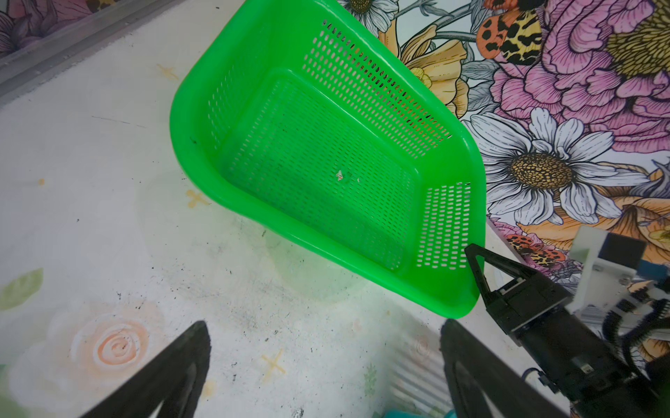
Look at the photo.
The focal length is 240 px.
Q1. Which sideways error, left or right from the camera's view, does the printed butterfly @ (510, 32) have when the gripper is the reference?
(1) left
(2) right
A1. 2

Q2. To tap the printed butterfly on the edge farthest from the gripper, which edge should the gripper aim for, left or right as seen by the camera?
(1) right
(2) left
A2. 1

